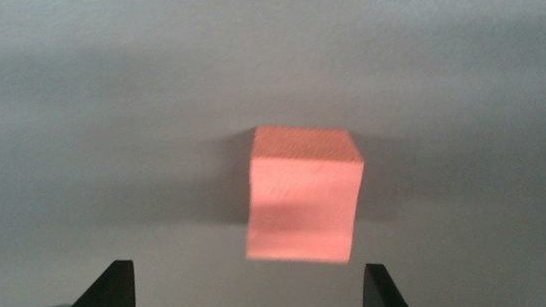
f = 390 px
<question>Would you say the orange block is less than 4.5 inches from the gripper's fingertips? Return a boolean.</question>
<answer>True</answer>
